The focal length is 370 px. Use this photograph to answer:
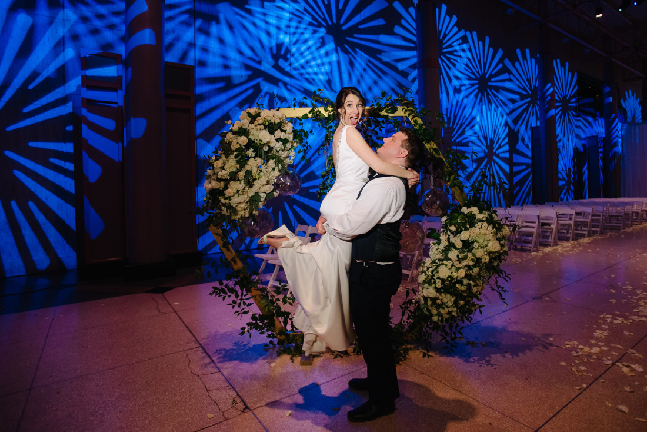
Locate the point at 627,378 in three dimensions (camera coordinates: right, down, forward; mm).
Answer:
(1932, 1034, 2367)

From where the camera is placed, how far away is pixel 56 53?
617 cm

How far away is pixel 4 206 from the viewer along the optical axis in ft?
19.0

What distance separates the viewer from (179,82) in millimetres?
6316

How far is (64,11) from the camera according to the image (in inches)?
246

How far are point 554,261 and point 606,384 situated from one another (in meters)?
4.51

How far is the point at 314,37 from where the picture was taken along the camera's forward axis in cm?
926

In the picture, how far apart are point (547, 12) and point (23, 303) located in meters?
17.6

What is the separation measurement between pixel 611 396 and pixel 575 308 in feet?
6.04

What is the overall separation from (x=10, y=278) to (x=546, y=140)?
55.1 ft

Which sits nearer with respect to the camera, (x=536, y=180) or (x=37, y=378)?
(x=37, y=378)

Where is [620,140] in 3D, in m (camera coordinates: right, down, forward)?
(15.67, -3.96, 19.66)

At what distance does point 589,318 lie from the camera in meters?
3.48

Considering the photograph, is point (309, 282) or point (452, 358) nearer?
point (309, 282)

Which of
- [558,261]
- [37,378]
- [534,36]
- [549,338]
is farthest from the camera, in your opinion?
[534,36]

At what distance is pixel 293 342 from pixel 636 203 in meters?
14.0

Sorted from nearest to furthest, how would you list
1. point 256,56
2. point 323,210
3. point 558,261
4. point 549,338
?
point 323,210, point 549,338, point 558,261, point 256,56

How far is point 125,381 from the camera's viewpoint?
2.47 metres

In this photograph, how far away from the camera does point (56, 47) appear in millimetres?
6168

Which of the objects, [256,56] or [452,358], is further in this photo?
[256,56]

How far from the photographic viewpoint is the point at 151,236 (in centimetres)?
554

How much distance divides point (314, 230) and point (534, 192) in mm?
13797

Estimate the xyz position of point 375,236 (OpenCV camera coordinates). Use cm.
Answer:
(27, 11, 191)
